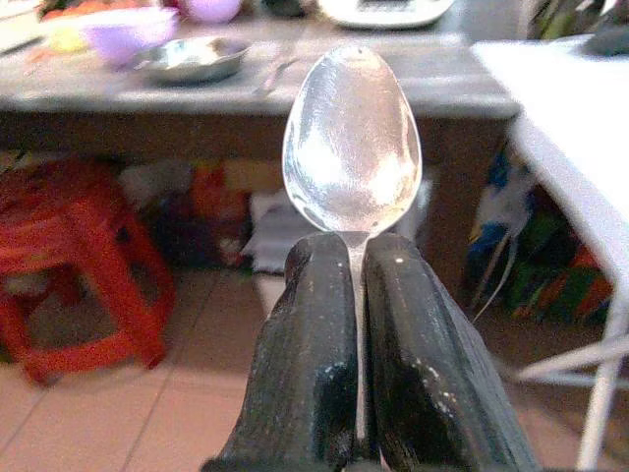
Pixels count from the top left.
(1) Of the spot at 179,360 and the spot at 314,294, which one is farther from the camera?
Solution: the spot at 179,360
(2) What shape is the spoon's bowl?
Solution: It is a rounded oval that narrows toward the top.
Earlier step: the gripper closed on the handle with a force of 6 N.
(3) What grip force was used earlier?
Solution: 6 N
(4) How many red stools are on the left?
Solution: One
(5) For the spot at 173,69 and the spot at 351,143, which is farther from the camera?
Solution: the spot at 173,69
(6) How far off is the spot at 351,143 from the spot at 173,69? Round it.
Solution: 45cm
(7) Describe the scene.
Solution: A dark two-fingered gripper holds a shiny metal spoon upright in front of a wooden table. Bowls and other items sit on the table, with a red plastic stool to the left and a white table to the right. The floor is tiled and assorted things are stored under the wooden table.
